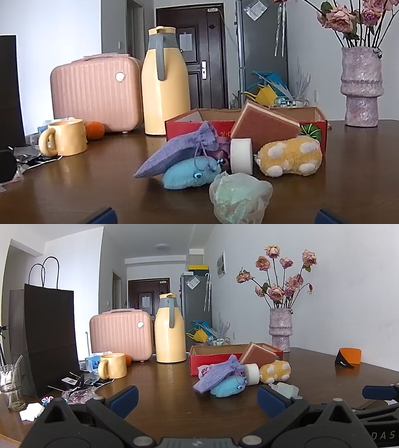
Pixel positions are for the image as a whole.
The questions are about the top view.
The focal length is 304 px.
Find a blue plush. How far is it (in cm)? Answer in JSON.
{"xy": [187, 174], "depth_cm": 42.6}
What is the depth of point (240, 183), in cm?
31.2
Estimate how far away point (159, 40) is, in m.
0.777
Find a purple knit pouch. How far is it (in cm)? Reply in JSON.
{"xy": [178, 153], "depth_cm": 43.4}
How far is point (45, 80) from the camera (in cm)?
302.5
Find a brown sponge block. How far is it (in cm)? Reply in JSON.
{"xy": [263, 128], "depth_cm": 48.9}
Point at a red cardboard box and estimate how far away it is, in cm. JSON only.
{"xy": [175, 125], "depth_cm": 62.1}
